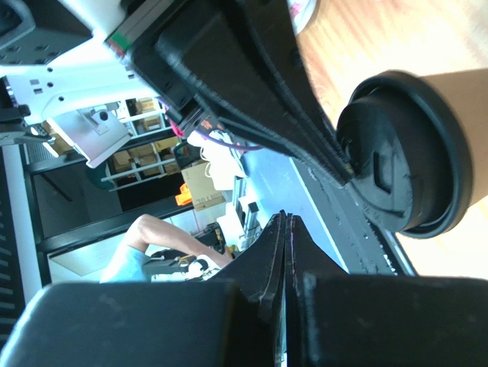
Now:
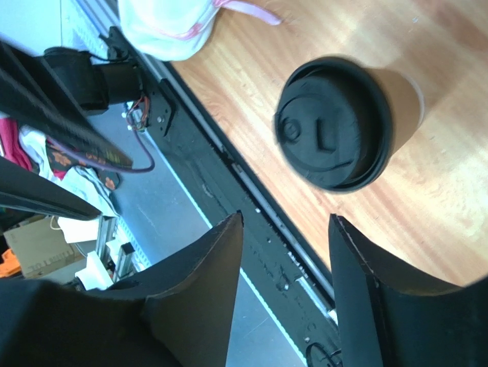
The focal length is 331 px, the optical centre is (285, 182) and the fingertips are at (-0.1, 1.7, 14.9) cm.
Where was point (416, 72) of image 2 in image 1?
out of view
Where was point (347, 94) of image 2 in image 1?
[403, 134]
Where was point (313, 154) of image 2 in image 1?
[370, 187]
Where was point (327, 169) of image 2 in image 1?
[383, 210]
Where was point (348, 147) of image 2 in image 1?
[402, 198]
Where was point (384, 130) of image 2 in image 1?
[454, 181]
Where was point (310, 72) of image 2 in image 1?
[372, 89]
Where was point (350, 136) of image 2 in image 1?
[403, 187]
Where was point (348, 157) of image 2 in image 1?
[402, 207]
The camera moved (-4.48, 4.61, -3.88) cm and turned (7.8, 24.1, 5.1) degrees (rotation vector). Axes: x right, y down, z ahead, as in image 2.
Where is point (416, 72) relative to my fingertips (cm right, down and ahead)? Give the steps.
Same point in image 1: out of view, so can't triangulate
Estimated depth ≈ 25.8 cm
Right of the camera = (x - centre x) * depth / focal length = (416 - 285) * 25.8 / 331 = 10.2 cm
Down from the camera = (y - centre y) * depth / focal length = (72 - 182) * 25.8 / 331 = -8.6 cm
From the fingertips = (right, down, depth) - fingertips = (10.2, -8.6, 25.8) - (-0.1, 1.7, 14.9) = (10.3, -10.3, 10.9) cm
Between the fingers? no
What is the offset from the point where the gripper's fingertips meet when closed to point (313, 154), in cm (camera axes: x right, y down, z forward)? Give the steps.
Same point in image 1: (370, 187)
Lens distortion: small
With the camera's turn undone = (370, 187) rotated by (-7.8, -24.1, -5.1) degrees = (231, 231)
Disparity in x = 231 - 313 = -82 px
Pixels from centre = 231 - 285 = -54 px
Depth = (focal length * move right - pixels from centre * move ahead) / disparity = (331 * (-4.48) - (-54) * (-3.88)) / (-82) = (-1482.88 - 209.52) / (-82) = -1692.4 / (-82) = 20.6 cm
Right of the camera = (x - centre x) * depth / focal length = (313 - 285) * 20.6 / 331 = 1.7 cm
Down from the camera = (y - centre y) * depth / focal length = (154 - 182) * 20.6 / 331 = -1.7 cm
From the fingertips = (right, down, depth) - fingertips = (1.7, -1.7, 20.6) - (-0.1, 1.7, 14.9) = (1.8, -3.4, 5.7) cm
Between the fingers? no
